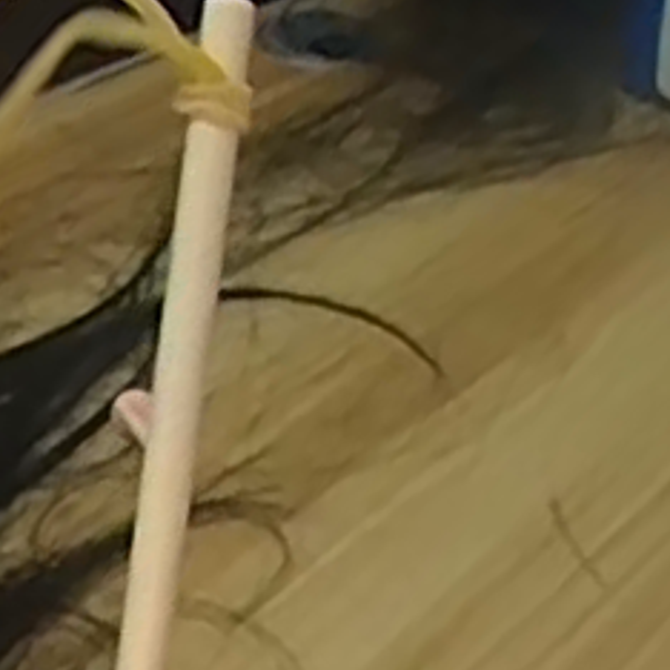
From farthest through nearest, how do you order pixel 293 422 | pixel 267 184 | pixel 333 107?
1. pixel 333 107
2. pixel 267 184
3. pixel 293 422

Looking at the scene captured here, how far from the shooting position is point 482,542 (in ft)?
1.710

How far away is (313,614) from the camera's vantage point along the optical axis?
1.609ft

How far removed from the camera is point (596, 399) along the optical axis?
58.6cm

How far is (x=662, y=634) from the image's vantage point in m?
0.486

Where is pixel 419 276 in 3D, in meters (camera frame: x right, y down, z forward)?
(0.033, -0.023, 0.640)

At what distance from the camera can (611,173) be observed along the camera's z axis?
2.332 ft

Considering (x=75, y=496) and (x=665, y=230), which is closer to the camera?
(x=75, y=496)

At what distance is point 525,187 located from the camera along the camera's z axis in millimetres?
701

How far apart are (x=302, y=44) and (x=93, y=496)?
383 millimetres

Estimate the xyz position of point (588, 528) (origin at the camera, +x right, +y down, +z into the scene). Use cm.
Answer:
(8.2, 6.3, 52.3)

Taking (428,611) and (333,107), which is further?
(333,107)

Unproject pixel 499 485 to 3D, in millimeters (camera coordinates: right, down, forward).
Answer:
(55, 50, 543)

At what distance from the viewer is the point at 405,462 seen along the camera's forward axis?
1.801ft

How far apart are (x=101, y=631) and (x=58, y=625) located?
0.013 m

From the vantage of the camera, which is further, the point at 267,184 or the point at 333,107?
the point at 333,107

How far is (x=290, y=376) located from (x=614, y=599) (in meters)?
0.150

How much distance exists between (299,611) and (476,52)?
40.2 cm

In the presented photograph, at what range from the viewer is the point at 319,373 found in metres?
0.585

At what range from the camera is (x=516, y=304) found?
0.634 m

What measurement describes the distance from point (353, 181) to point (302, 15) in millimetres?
181

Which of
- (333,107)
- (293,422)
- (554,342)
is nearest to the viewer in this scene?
(293,422)

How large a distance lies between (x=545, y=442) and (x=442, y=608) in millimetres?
87
